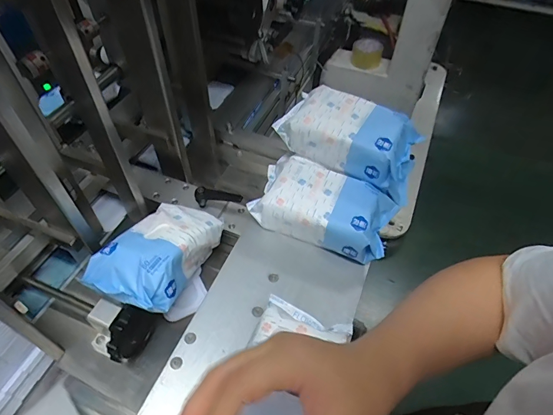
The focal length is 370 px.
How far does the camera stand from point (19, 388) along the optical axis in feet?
1.36

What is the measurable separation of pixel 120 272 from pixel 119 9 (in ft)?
0.96

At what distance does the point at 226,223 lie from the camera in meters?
0.55

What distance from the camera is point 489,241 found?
1.75 meters

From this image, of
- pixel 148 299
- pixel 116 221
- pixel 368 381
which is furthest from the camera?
pixel 116 221

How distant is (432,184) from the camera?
1.62 metres

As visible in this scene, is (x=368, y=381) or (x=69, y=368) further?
(x=69, y=368)

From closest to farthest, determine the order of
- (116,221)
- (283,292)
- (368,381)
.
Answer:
(368,381) → (283,292) → (116,221)

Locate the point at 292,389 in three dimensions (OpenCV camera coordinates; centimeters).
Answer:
(0.9, 9.8, 20.2)

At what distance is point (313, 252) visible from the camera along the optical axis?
516 mm

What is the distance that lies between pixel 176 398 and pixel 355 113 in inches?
16.03

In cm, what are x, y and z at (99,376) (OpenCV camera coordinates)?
(-26.4, 25.2, 55.7)

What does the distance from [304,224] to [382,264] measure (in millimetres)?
1197

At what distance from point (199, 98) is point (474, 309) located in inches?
19.22

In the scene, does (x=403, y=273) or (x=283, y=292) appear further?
(x=403, y=273)

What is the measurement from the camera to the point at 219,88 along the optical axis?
812 mm

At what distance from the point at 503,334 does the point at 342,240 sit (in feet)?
0.67

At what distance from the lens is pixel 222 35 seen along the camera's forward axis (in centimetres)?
70.8

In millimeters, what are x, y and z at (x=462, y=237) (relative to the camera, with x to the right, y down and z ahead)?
(845, 138, 1706)

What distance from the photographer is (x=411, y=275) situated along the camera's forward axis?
1.69m

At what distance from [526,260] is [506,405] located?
0.13 m

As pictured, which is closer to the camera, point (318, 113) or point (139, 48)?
point (139, 48)

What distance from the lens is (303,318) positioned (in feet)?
1.37
